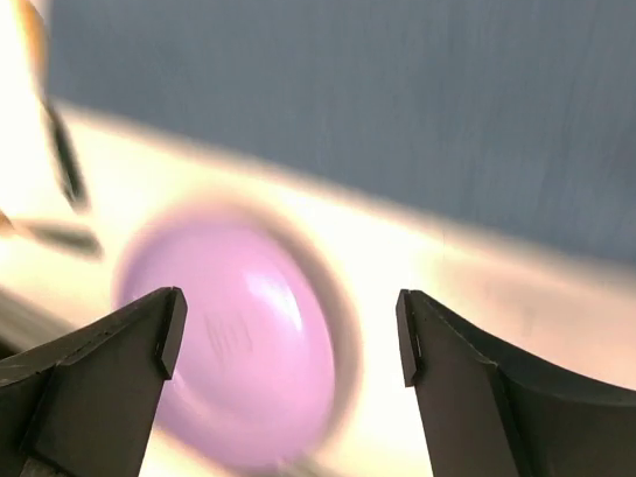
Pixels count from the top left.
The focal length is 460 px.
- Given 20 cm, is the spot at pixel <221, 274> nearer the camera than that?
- No
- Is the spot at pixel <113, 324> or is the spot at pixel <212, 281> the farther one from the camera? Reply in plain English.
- When the spot at pixel <113, 324> and the spot at pixel <212, 281> are compared by camera distance, the farther is the spot at pixel <212, 281>.
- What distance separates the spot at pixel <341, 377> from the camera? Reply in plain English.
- The range from the camera to the spot at pixel <341, 377> is 31.9 cm.
